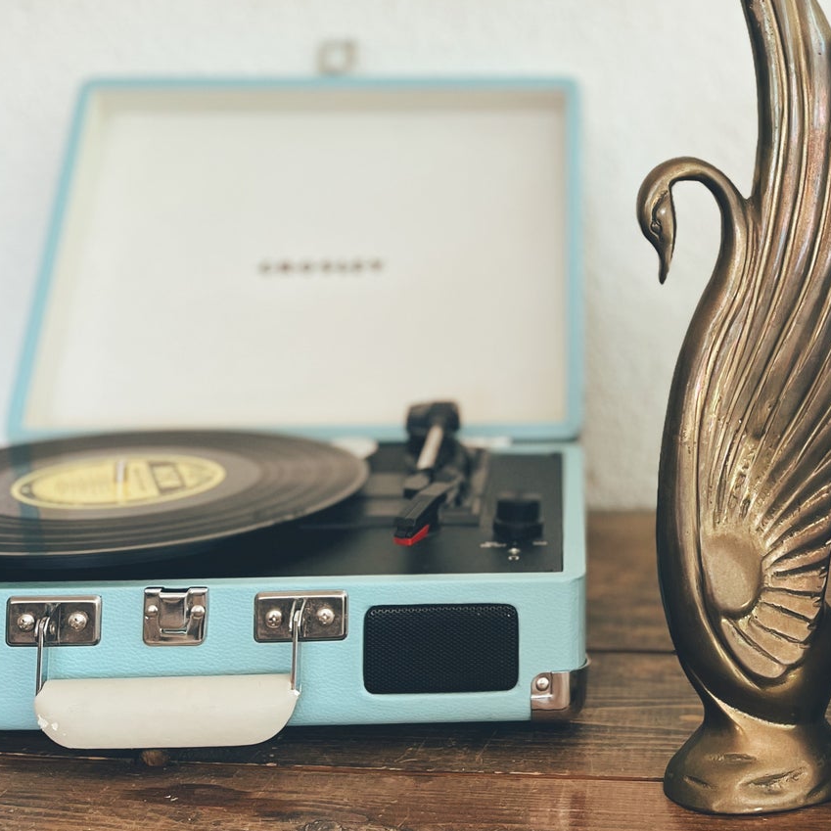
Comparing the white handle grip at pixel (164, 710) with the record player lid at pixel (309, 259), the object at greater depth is the record player lid.
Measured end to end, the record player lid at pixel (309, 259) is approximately 341 millimeters.
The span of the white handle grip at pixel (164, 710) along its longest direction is 109 millimeters.
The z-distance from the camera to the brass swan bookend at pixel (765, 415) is 699 millimeters.
